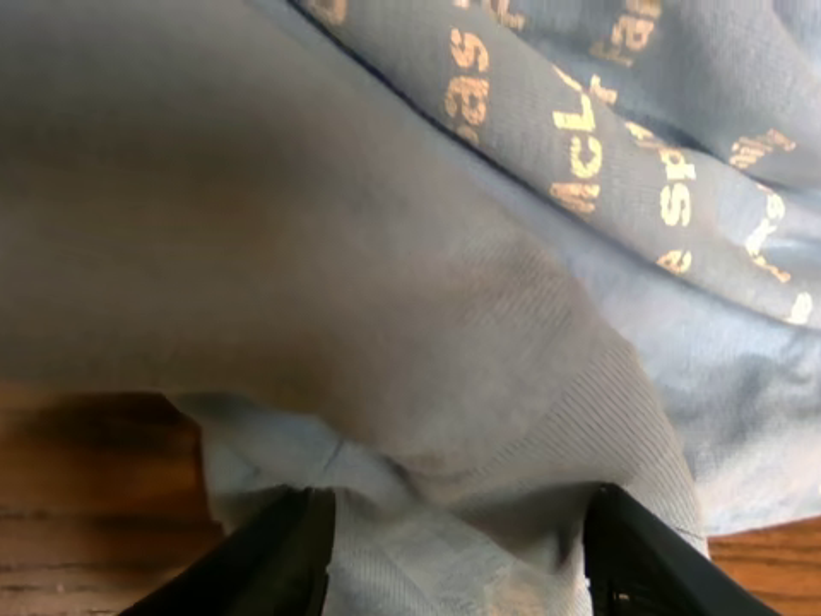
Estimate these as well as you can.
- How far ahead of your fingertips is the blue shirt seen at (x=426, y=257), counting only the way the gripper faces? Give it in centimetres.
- 0.8 centimetres
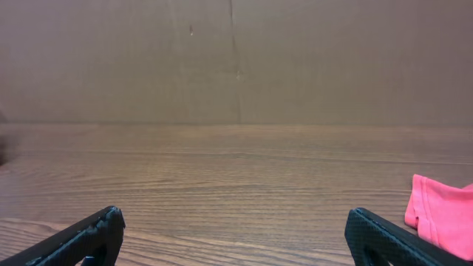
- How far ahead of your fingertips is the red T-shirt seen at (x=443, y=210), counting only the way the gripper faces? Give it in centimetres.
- 17.5 centimetres
